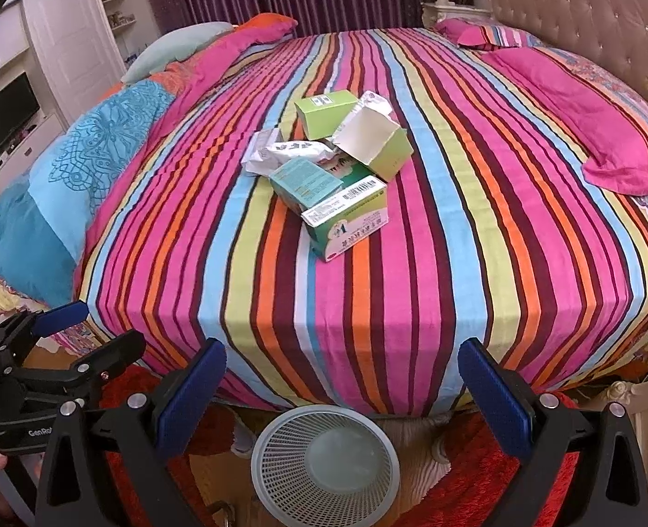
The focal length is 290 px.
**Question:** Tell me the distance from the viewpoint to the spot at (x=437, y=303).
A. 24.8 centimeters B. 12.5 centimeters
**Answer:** A. 24.8 centimeters

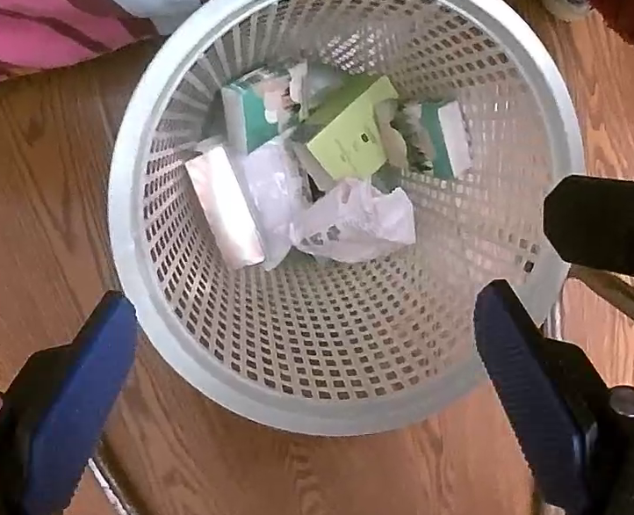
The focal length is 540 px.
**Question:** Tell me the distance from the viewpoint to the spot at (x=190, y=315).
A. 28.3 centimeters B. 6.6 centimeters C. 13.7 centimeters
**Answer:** A. 28.3 centimeters

